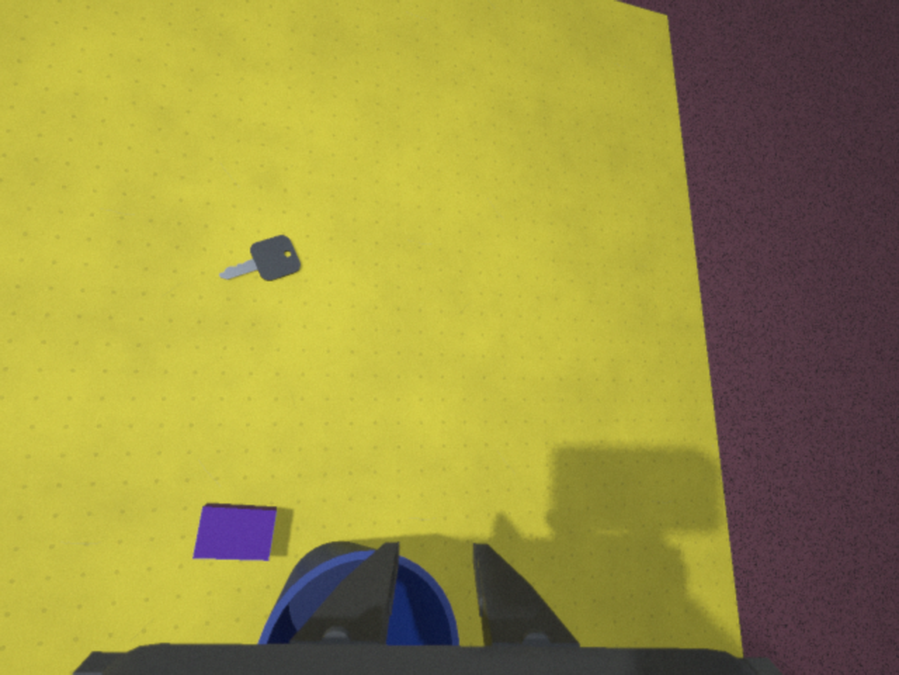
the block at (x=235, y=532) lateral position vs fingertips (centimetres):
left 10.0
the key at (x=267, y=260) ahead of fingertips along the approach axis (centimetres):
17.6
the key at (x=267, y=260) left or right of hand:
left
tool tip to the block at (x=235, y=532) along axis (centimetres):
11.3
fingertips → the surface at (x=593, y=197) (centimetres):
31.8
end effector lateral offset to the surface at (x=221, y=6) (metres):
left 0.135
